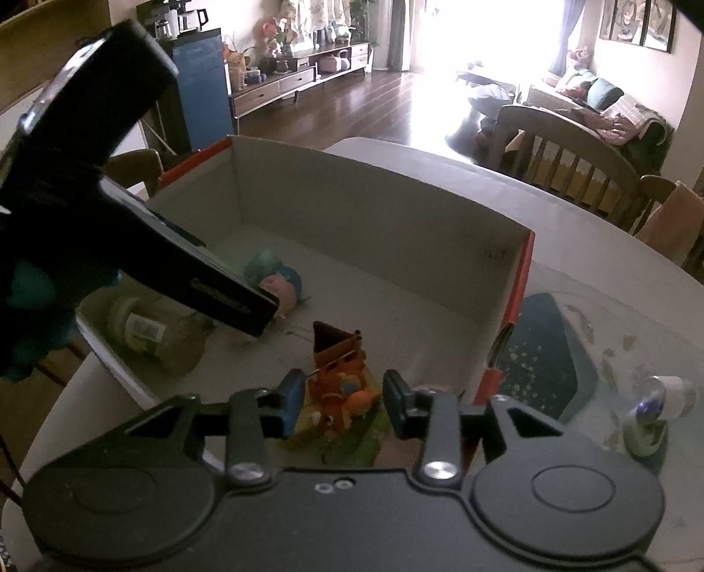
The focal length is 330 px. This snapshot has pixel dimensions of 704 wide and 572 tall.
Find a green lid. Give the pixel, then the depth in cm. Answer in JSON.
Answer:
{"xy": [122, 314], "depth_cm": 21.3}

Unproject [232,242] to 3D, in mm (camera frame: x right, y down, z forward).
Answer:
(-118, -63, 326)

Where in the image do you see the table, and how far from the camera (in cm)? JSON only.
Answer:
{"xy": [616, 281], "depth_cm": 30.9}

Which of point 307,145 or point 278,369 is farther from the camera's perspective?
point 307,145

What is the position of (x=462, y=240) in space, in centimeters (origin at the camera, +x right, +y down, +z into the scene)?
(8.3, -4.5, 22.2)

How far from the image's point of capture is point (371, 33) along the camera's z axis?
10.294 feet

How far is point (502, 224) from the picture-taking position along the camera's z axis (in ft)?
0.64

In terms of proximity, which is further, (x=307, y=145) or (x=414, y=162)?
(x=307, y=145)

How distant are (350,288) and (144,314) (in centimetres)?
17.3

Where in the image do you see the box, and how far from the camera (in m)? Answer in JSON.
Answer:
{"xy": [352, 211], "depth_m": 0.261}

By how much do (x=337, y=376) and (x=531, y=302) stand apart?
216 millimetres

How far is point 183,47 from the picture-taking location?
1278mm

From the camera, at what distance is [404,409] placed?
0.321 feet

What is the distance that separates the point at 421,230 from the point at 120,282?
0.24 meters

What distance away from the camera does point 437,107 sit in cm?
270.5

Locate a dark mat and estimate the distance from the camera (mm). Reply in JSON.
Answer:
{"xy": [546, 352], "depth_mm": 253}

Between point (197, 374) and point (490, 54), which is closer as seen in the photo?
point (197, 374)

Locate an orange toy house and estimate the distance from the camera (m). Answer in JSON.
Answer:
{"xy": [339, 378], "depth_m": 0.188}

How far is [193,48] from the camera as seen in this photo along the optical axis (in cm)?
134.1

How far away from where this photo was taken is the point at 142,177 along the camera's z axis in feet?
1.64

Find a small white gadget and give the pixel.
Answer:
(650, 417)

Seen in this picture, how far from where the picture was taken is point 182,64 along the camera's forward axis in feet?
4.42

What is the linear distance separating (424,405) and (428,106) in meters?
3.31
